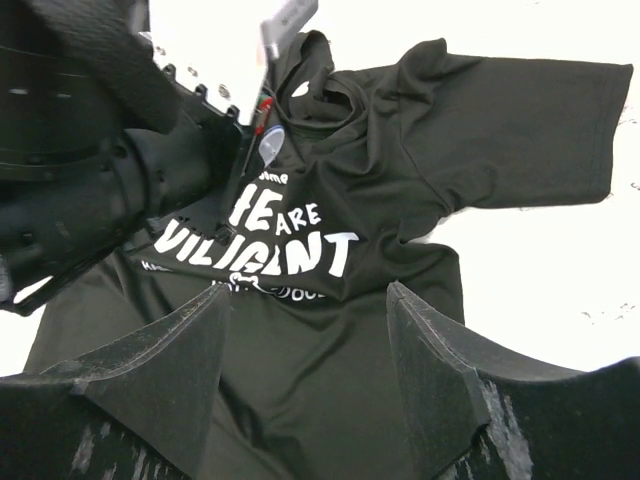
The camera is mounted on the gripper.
Input: depth of the surface at (397, 424)
Output: 30.3 cm.
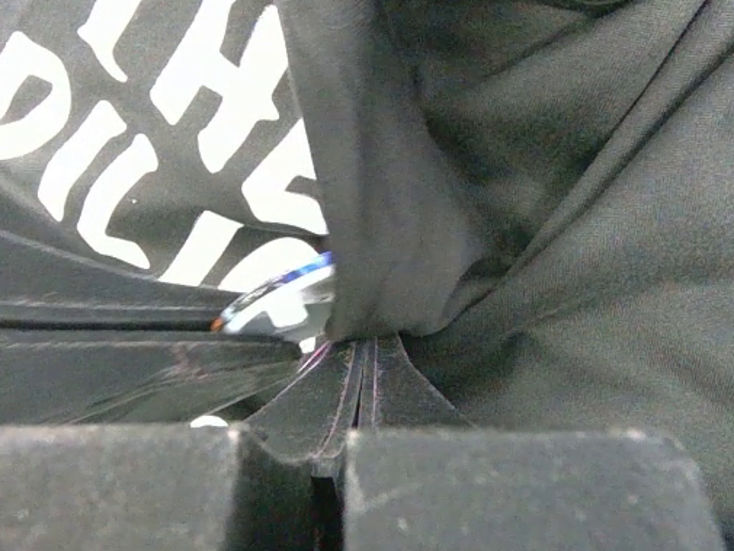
Input: depth of the surface at (368, 547)
Output: 3.1 cm.
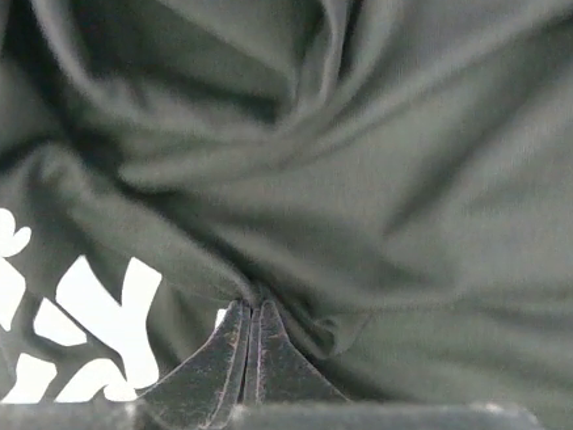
Input: depth of the surface at (451, 134)
Output: 13.0 cm.
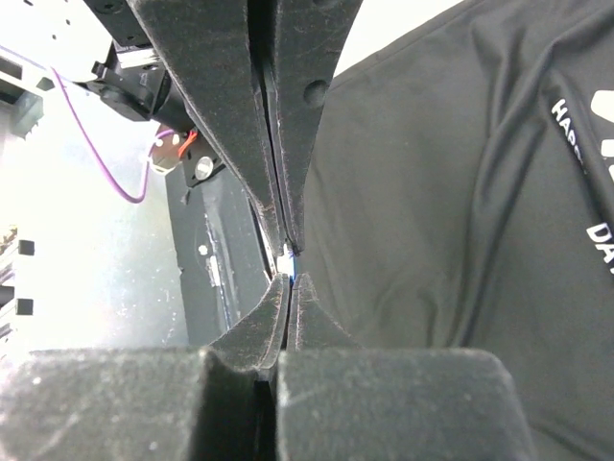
Input: depth of the surface at (276, 54)
Output: 9.1 cm.
